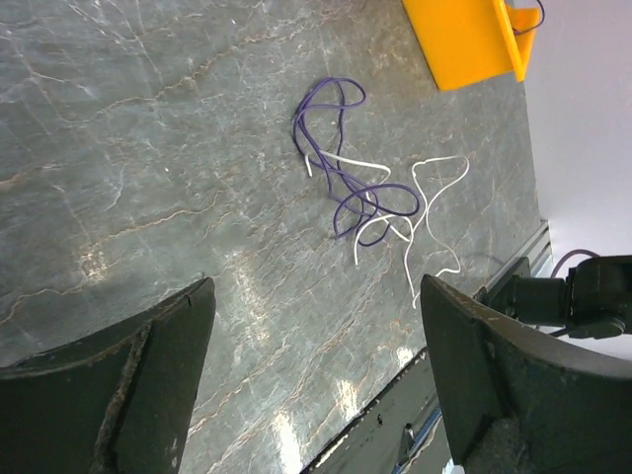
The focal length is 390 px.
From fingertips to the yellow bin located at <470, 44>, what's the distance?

Looks like 30.4 cm.

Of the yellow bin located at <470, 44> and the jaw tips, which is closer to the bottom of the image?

The jaw tips are closer to the bottom edge than the yellow bin located at <470, 44>.

